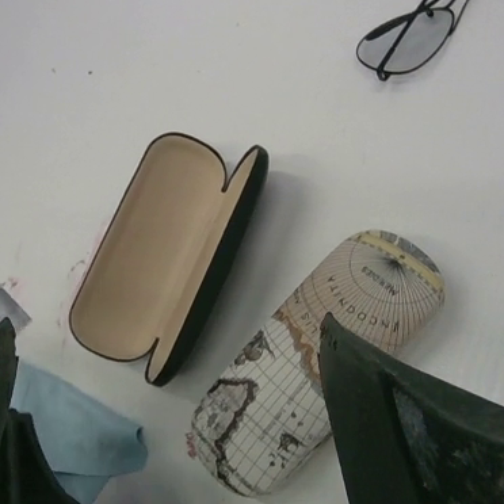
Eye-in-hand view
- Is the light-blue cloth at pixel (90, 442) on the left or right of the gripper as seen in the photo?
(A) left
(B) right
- (A) left
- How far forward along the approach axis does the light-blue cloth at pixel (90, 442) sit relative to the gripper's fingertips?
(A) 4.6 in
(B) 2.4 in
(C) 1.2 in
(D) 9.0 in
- (B) 2.4 in
